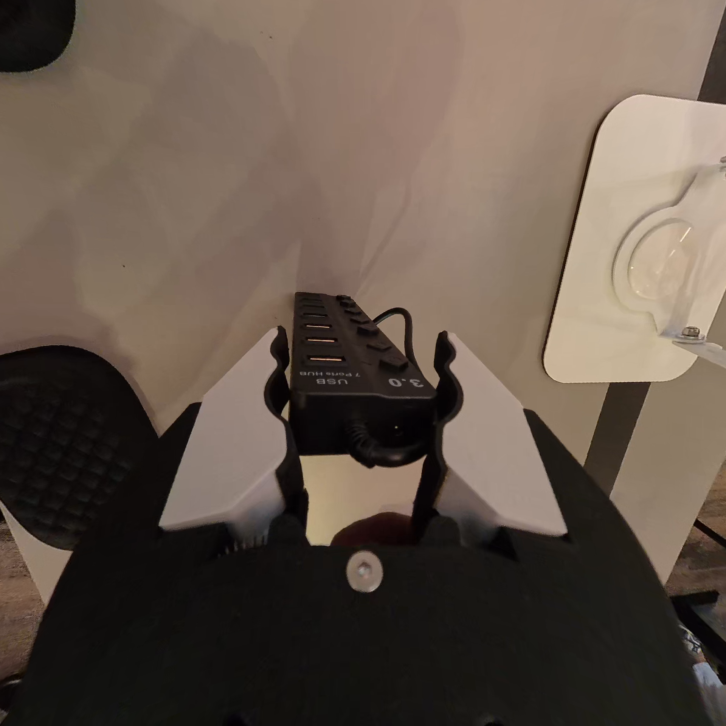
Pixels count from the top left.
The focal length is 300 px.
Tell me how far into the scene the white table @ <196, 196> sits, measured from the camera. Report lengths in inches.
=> Looks like 8.4in.
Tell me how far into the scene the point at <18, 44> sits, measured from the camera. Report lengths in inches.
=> Looks like 6.6in.
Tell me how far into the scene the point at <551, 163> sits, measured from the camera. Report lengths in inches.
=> Looks like 9.2in.
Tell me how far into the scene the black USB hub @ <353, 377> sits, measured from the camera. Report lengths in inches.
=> Looks like 3.9in.
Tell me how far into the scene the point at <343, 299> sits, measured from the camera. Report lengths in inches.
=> Looks like 8.8in.
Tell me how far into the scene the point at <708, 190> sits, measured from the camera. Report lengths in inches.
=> Looks like 9.8in.
